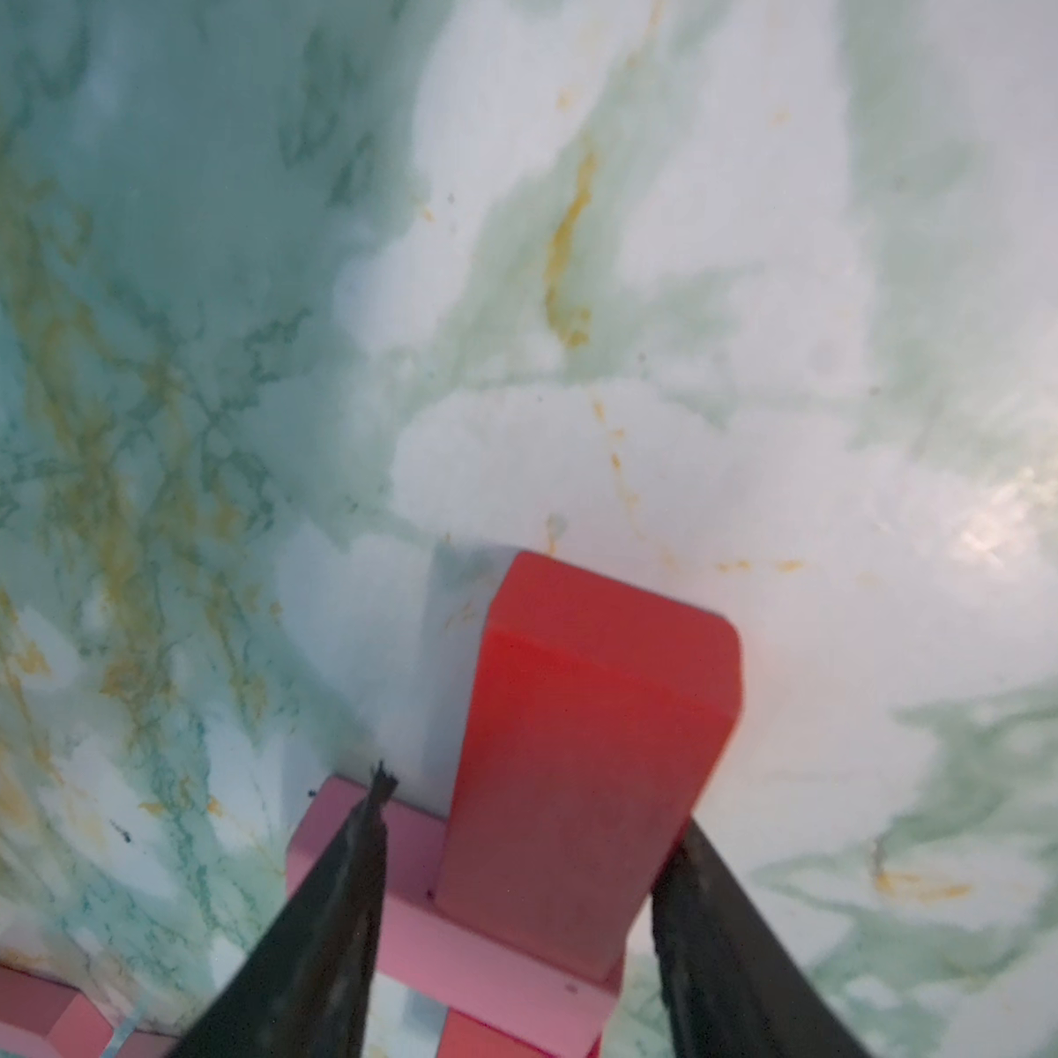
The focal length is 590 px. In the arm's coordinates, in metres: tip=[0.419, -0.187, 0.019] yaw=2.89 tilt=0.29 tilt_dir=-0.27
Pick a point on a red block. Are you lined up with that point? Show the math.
Red block: at (611, 670)
Spot straight below the gripper: (507, 832)
Gap right in the picture ~ 0.015 m
Gap up in the picture ~ 0.042 m
Picture right, in the arm's axes = (cos(yaw), sin(yaw)) = (cos(2.89), sin(2.89)) = (-0.969, 0.249)
Picture up, in the arm's axes = (-sin(yaw), cos(yaw)) = (-0.249, -0.969)
Move = gap right * picture right + gap up * picture up = 0.015 * (-0.969, 0.249) + 0.042 * (-0.249, -0.969) = (-0.025, -0.037) m
Target = tip + move = (0.419, -0.187) + (-0.025, -0.037) = (0.394, -0.224) m
Distance to move = sqrt((-0.025)**2 + (-0.037)**2) = 0.045 m
Lined up (within 0.02 m)? 0.045 >= 0.02, so no
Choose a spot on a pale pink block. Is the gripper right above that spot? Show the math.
Pale pink block: at (552, 1008)
Spot straight below the gripper: (507, 832)
Gap right in the picture ~ 0.010 m
Gap up in the picture ~ -0.027 m
Picture right, in the arm's axes = (cos(yaw), sin(yaw)) = (cos(2.89), sin(2.89)) = (-0.969, 0.249)
Picture up, in the arm's axes = (-sin(yaw), cos(yaw)) = (-0.249, -0.969)
Move = gap right * picture right + gap up * picture up = 0.010 * (-0.969, 0.249) + (-0.027) * (-0.249, -0.969) = (-0.003, 0.029) m
Target = tip + move = (0.419, -0.187) + (-0.003, 0.029) = (0.416, -0.158) m
Distance to move = sqrt((-0.003)**2 + 0.029**2) = 0.029 m
Lined up (within 0.02 m)? 0.029 >= 0.02, so no
